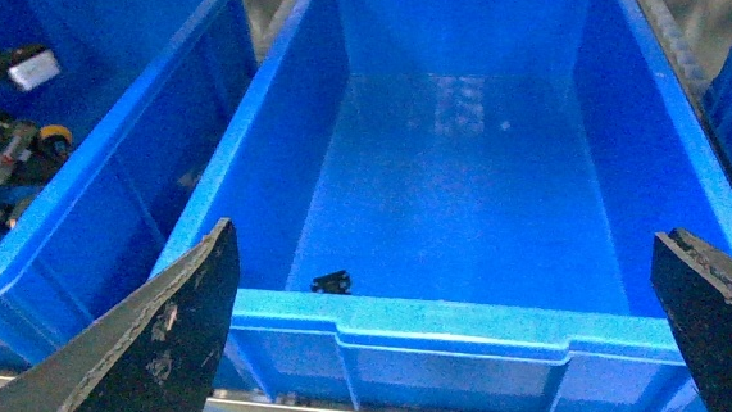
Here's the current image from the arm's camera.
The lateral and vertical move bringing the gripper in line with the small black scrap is 7.4 cm left and 29.3 cm down.
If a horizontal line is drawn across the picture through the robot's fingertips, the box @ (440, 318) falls below it.
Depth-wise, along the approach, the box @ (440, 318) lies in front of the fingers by 10.6 cm.
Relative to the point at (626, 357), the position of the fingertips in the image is higher.
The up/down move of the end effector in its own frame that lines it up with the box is 15.0 cm down.
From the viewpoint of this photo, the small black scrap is 47.8 cm away.
